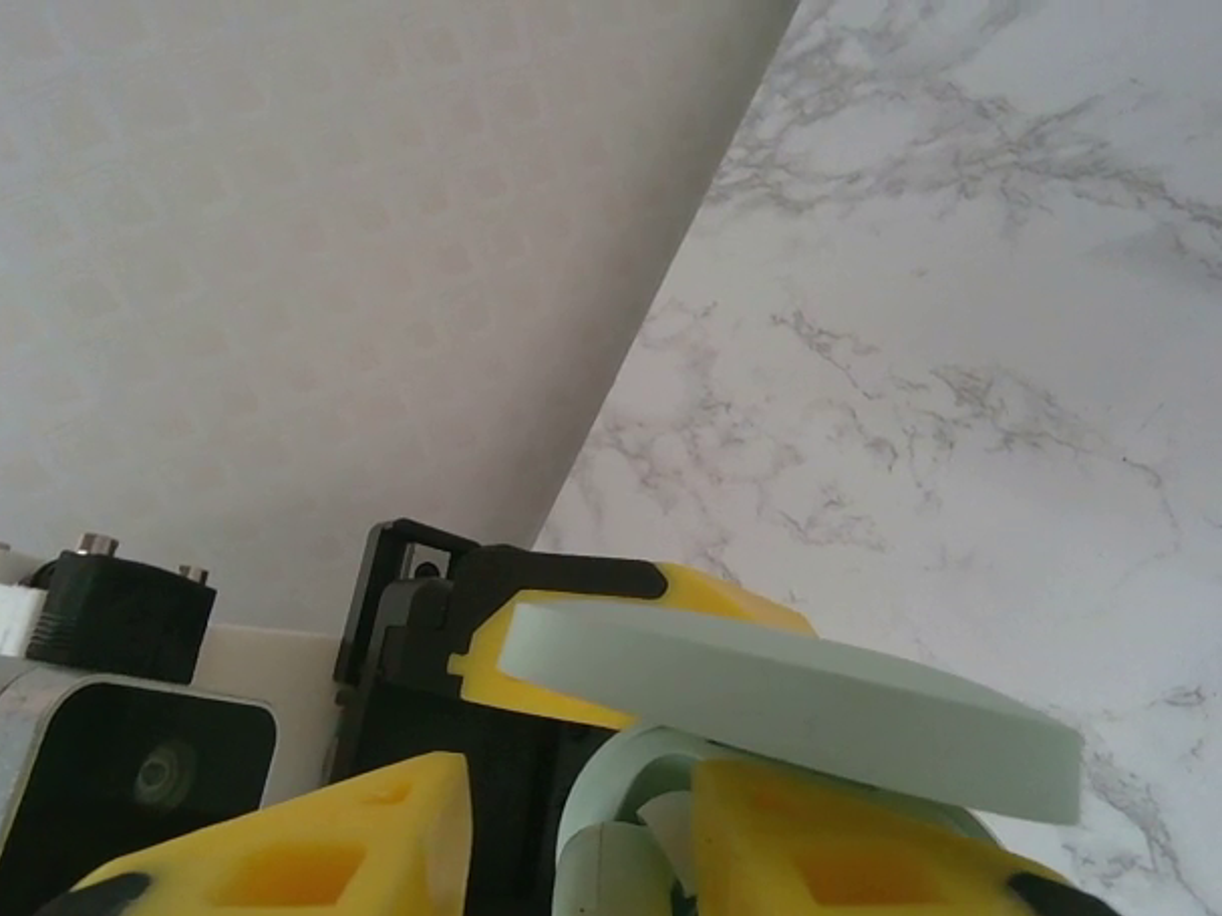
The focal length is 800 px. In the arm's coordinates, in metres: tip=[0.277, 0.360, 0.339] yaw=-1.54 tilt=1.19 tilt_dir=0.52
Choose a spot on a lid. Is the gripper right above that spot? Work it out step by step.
Lid: at (826, 705)
Where the gripper would land: (653, 800)
Offset right in the picture ≈ 0.039 m
Offset up in the picture ≈ 0.001 m
Picture right, in the arm's axes = (cos(yaw), sin(yaw)) = (cos(-1.54), sin(-1.54)) = (0.031, -1.000)
Picture up, in the arm's axes = (-sin(yaw), cos(yaw)) = (1.000, 0.031)
Move = offset right × picture right + offset up × picture up = 0.039 × (0.031, -1.000) + 0.001 × (1.000, 0.031) = (0.002, -0.039) m
Goal = tip + move = (0.277, 0.360) + (0.002, -0.039) = (0.279, 0.321) m
Length of the move = √(0.002² + (-0.039)²) = 0.039 m
Lined up (within 0.02 m)? 0.039 ≥ 0.02, so no
